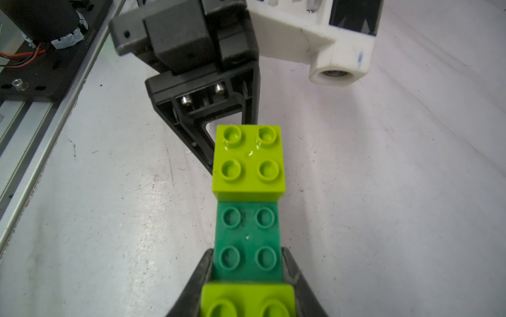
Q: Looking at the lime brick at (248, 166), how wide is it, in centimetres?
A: 3cm
